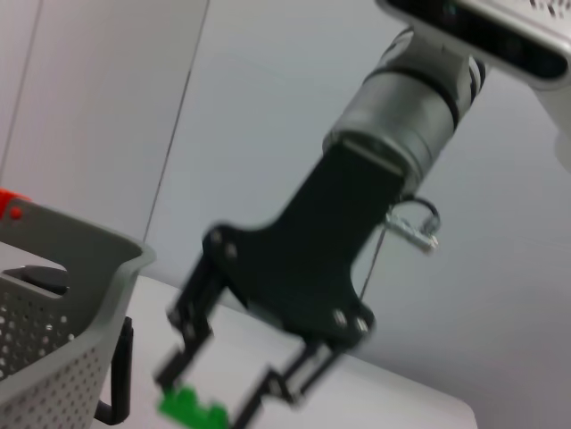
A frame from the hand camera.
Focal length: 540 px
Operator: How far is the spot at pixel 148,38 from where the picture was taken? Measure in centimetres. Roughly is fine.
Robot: roughly 80 centimetres
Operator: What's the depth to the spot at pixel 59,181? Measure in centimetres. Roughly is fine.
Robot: roughly 70 centimetres
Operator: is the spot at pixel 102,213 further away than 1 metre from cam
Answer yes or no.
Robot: no
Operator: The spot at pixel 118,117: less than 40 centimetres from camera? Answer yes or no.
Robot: no
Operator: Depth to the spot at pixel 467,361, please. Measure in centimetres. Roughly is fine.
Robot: roughly 87 centimetres
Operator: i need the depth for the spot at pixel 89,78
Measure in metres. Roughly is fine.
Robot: roughly 0.70 metres
